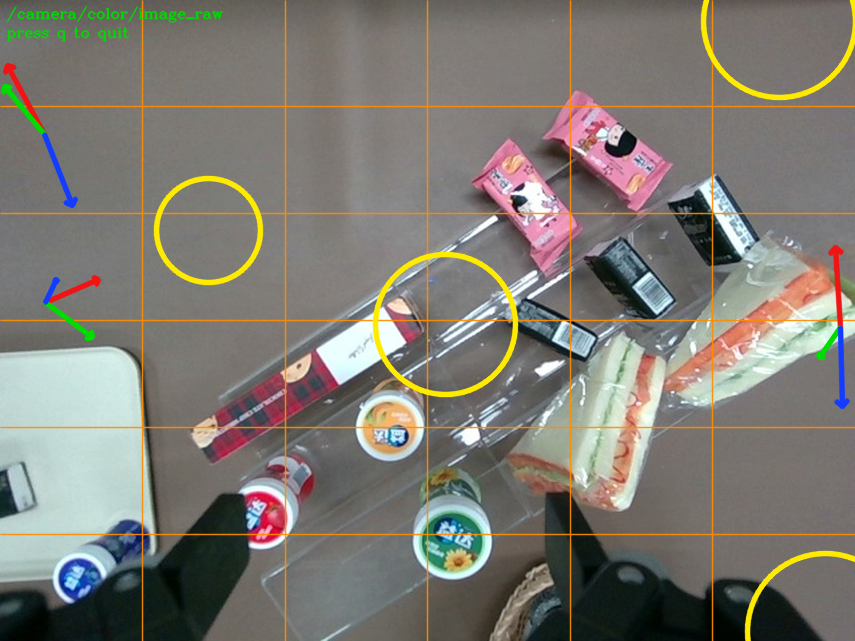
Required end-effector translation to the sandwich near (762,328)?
Right: 24 centimetres, up: 2 centimetres and forward: 21 centimetres
